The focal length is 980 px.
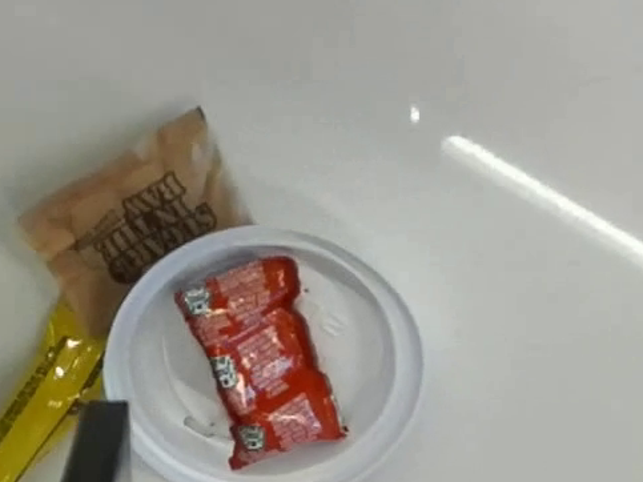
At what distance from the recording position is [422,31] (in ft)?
0.899

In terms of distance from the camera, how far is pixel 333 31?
273 mm

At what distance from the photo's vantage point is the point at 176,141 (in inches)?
10.70

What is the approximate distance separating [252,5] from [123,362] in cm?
10.7

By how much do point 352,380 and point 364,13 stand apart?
0.108 meters

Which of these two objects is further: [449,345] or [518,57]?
[449,345]

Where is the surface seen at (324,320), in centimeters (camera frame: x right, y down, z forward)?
(0.0, 2.4, 29.3)

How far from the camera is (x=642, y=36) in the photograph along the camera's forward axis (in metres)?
0.277

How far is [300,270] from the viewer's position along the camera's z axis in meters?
0.287

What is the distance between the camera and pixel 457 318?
30.0 cm

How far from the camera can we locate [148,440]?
289 mm

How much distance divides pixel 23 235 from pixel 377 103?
0.364ft

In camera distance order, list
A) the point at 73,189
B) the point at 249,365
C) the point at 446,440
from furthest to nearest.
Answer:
the point at 446,440
the point at 249,365
the point at 73,189

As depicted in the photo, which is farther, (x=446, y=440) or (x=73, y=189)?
(x=446, y=440)

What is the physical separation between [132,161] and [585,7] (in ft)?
0.419

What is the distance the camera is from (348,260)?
0.280 metres

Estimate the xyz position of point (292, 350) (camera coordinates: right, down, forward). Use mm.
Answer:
(-9, 33, 291)

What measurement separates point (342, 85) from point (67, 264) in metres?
0.093

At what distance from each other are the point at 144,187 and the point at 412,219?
7.8cm

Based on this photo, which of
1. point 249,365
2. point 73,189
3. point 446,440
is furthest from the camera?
point 446,440

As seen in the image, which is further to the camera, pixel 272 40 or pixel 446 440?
pixel 446 440

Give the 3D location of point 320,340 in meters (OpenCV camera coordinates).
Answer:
(-0.001, 0.030, 0.296)

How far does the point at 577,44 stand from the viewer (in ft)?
0.907
